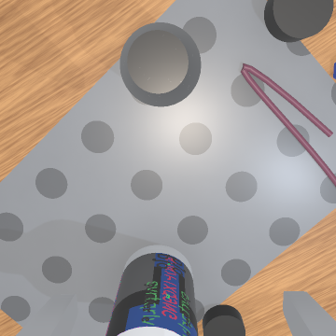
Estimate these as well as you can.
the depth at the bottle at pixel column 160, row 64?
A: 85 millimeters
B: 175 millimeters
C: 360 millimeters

B

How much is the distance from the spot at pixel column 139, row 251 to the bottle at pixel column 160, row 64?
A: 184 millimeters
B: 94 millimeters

A

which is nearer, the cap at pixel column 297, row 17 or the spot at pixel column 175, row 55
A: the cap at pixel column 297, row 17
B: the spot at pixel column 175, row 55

B

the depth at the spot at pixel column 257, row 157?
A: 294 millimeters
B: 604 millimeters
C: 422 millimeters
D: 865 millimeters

A

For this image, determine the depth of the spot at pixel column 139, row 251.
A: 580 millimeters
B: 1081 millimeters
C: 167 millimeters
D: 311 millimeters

D

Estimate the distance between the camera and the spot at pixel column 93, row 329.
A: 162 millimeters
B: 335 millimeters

B

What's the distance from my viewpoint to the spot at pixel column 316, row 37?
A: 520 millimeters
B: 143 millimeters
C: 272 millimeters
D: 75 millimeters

C

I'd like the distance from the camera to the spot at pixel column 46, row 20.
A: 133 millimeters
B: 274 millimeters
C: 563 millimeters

B

